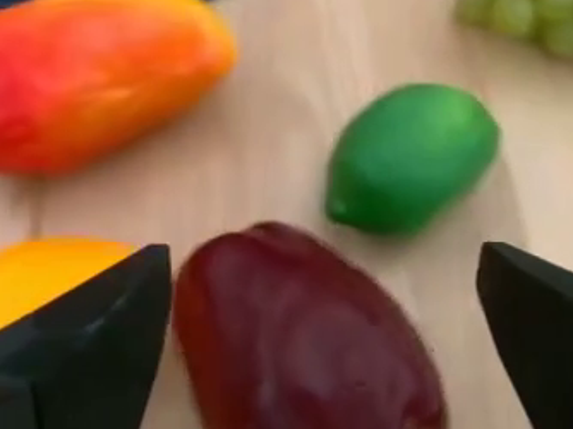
Which side of the yellow fruit at (18, 280) needs a block so the dark red pepper at (311, 369) can't slide sideways into it, left or right, from the camera's view?
1) left
2) right
2
Which direction, right or left, do you sweep the yellow fruit at (18, 280) to get it farther from the gripper, as the camera sees it?
1) left
2) right
1
If you crop this photo from the bottom edge upward, is the dark red pepper at (311, 369) the last of the two to be cut away, compared with the yellow fruit at (18, 280)?
1) no
2) yes
1
